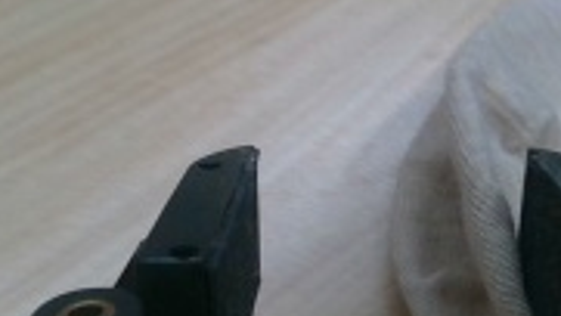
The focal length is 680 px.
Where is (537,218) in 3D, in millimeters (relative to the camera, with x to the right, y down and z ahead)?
(37, 9, 95)

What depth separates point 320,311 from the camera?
13.5 centimetres

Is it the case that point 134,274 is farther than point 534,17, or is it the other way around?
point 534,17

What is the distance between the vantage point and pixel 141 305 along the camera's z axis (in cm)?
7.1

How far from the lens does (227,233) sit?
0.263 ft

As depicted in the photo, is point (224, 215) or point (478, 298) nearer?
point (224, 215)

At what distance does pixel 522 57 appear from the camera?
5.81 inches

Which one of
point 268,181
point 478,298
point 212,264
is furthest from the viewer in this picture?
point 268,181

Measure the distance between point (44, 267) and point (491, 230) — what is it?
3.58 inches

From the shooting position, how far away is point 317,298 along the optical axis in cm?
13.7

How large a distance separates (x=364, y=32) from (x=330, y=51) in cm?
1.1

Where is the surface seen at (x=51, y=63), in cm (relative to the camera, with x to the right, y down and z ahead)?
(-5.7, -2.4, 17.3)

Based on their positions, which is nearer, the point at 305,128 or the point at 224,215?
the point at 224,215

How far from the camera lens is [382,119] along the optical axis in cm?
16.0

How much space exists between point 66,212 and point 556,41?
0.386 ft

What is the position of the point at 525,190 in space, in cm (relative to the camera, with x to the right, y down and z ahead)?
(3.8, 0.5, 10.1)

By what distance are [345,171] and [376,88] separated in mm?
25

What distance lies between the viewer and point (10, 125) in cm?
16.2

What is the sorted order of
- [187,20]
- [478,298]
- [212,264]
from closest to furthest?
[212,264] → [478,298] → [187,20]

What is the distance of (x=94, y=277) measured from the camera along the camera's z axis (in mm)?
141

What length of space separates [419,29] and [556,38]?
0.116 feet

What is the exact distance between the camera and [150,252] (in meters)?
0.074

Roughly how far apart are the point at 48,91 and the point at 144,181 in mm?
37
